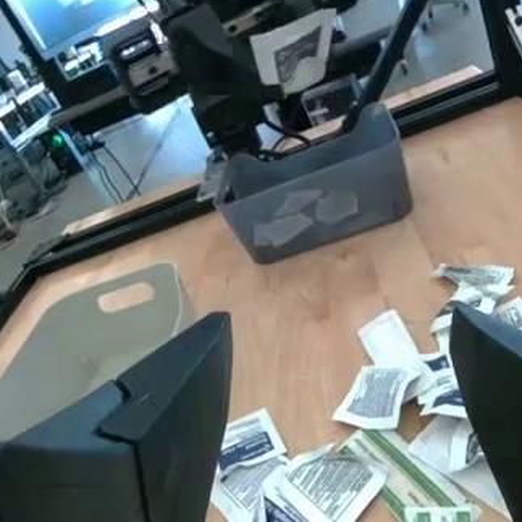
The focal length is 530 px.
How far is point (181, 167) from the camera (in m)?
3.312
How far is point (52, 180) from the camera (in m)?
4.529
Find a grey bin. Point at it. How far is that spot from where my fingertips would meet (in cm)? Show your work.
Where the fingertips would meet: at (337, 327), depth ≈ 11.0 cm
Grey bin: at (296, 201), depth ≈ 51.0 cm
Forward = object depth - fingertip depth = 51.0 - 11.0 = 40.0 cm
Right of the fingertips ≈ -0.3 cm
Down from the fingertips ≈ -5.3 cm
Total distance = √(forward² + right² + down²) = √(40.0² + (-0.3)² + (-5.3)²) = 40.4 cm
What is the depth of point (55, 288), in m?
0.714
